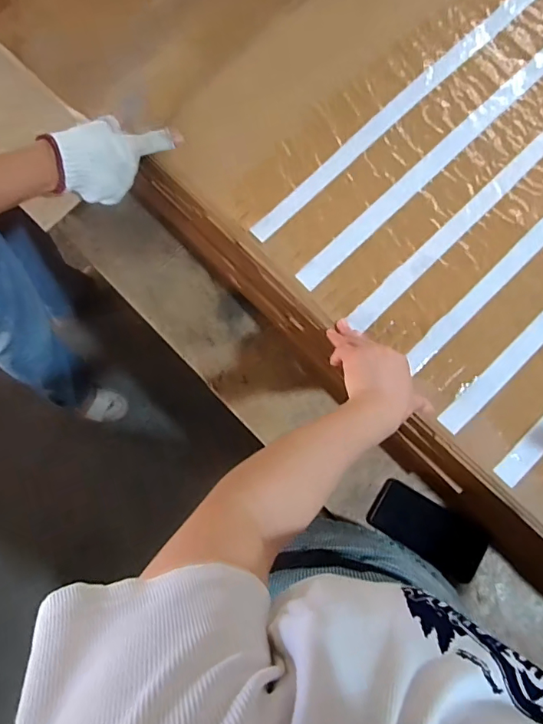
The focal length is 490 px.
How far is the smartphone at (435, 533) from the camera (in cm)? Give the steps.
Opposite edges: (378, 493), (479, 566)
Real size across the line of sight ≈ 18.1 cm
Apparent size = √((479 - 378)² + (566 - 493)²) = 125 px
Distance from the camera = focal length · real size / apparent size = 490 · 18.1 / 125 = 71.0 cm
